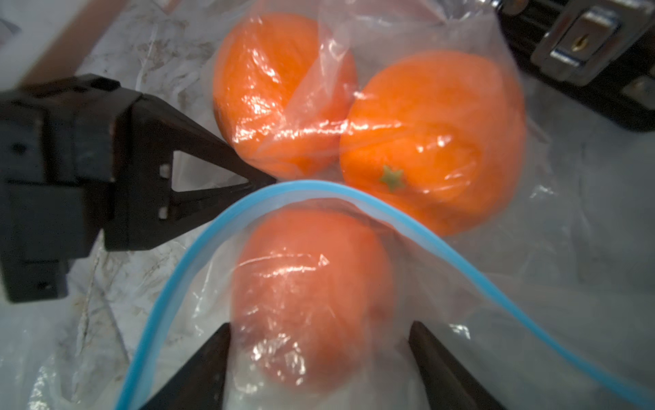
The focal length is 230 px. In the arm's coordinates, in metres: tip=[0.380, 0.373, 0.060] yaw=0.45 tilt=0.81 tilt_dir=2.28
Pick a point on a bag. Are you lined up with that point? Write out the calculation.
Bag: pixel (547, 357)
Going straight down, the gripper lands at: (341, 320)
Error right in the image ~ 0.095 m
Error up in the image ~ -0.010 m
Image right, in the arm's axes = (cos(yaw), sin(yaw)) = (cos(0.45), sin(0.45)) = (0.900, 0.435)
Image up, in the arm's axes = (-sin(yaw), cos(yaw)) = (-0.435, 0.900)
Move = error right * image right + error up * image up = 0.095 * (0.900, 0.435) + (-0.010) * (-0.435, 0.900) = (0.090, 0.032) m
New position = tip + move = (0.380, 0.373) + (0.090, 0.032) = (0.470, 0.405) m
Length of the move = sqrt(0.090**2 + 0.032**2) = 0.096 m
Lined up (within 0.02 m)? 0.096 >= 0.02, so no
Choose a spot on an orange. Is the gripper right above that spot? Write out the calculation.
Orange: pixel (433, 140)
Going straight down, the gripper lands at: (341, 320)
Error right in the image ~ 0.047 m
Error up in the image ~ 0.070 m
Image right, in the arm's axes = (cos(yaw), sin(yaw)) = (cos(0.45), sin(0.45)) = (0.900, 0.435)
Image up, in the arm's axes = (-sin(yaw), cos(yaw)) = (-0.435, 0.900)
Move = error right * image right + error up * image up = 0.047 * (0.900, 0.435) + 0.070 * (-0.435, 0.900) = (0.012, 0.083) m
New position = tip + move = (0.380, 0.373) + (0.012, 0.083) = (0.392, 0.456) m
Length of the move = sqrt(0.012**2 + 0.083**2) = 0.084 m
Lined up (within 0.02 m)? 0.084 >= 0.02, so no
